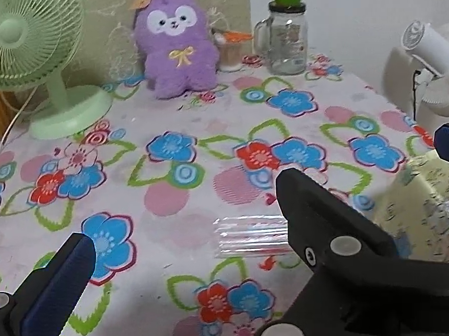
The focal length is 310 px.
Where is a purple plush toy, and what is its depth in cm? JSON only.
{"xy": [177, 44], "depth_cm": 51.2}
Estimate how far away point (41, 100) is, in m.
0.597
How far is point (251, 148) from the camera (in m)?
0.414
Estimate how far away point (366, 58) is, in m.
0.781
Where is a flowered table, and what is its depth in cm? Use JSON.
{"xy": [197, 200], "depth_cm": 34.8}
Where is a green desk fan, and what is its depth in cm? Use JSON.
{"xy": [22, 35], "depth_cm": 32.8}
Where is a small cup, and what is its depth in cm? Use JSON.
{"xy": [230, 48], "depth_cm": 58.3}
